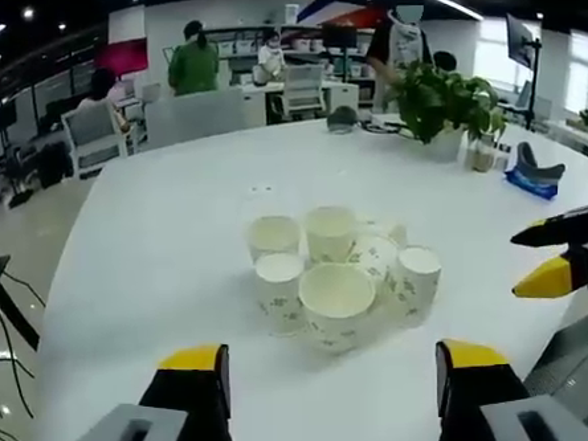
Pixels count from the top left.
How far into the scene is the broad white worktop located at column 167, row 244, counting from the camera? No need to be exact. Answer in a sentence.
The depth of the broad white worktop located at column 167, row 244 is 48 centimeters.
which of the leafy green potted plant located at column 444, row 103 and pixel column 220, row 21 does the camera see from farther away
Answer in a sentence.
Comparing how far the leafy green potted plant located at column 444, row 103 and pixel column 220, row 21 are from the camera, the farther is pixel column 220, row 21.
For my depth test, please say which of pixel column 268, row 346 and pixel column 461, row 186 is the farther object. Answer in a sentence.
Comparing pixel column 461, row 186 and pixel column 268, row 346, the more distant object is pixel column 461, row 186.
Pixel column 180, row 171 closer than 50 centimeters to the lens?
no
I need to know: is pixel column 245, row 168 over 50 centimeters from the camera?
yes
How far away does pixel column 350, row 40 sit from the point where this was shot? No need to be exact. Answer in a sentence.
Pixel column 350, row 40 sits 361 centimeters from the camera.
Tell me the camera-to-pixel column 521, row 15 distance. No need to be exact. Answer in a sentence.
From the viewpoint of this photo, pixel column 521, row 15 is 288 centimeters away.
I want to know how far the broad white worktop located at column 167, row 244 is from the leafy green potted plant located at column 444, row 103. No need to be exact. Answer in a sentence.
Measured point to point, the broad white worktop located at column 167, row 244 and the leafy green potted plant located at column 444, row 103 are 79 centimeters apart.
